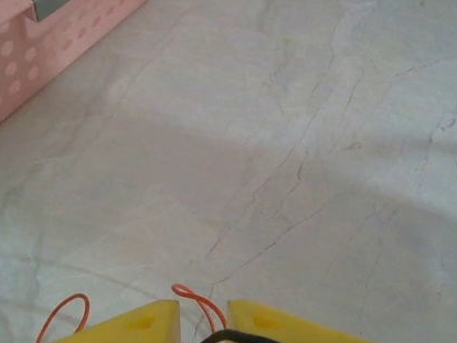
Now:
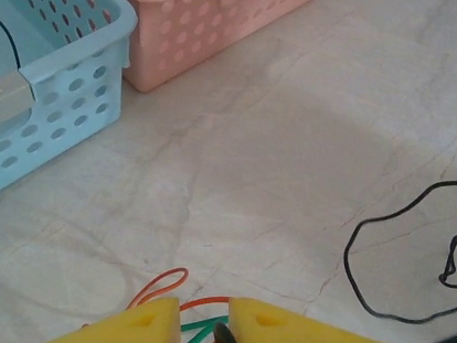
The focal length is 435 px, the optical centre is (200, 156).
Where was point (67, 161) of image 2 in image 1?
out of view
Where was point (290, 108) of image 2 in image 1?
[137, 132]
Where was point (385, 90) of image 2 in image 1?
[233, 91]
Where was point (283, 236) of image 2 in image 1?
[148, 282]
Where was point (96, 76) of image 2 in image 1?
out of view
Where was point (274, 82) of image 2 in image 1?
[115, 105]
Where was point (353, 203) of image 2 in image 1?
[217, 224]
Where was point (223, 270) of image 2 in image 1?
hidden
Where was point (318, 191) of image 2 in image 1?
[179, 220]
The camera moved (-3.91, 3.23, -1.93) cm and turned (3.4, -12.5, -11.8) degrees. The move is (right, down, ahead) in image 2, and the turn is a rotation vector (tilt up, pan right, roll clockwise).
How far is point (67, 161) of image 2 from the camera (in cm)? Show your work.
Same point in image 1: out of view, so can't triangulate
Estimated depth ~ 25.4 cm
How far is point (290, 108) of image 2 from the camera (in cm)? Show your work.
Same point in image 1: (137, 132)
Lens distortion: small
With the camera's turn undone = (137, 132) rotated by (-3.4, 12.5, 11.8) degrees = (235, 155)
Shift in x = 235 - 290 = -55 px
Pixels from centre = 235 - 200 = 35 px
Depth = (focal length * move right - pixels from centre * move ahead) / shift = (435 * (-3.91) - 35 * (-1.93)) / (-55) = (-1700.85 - (-67.55)) / (-55) = -1633.3 / (-55) = 29.7 cm
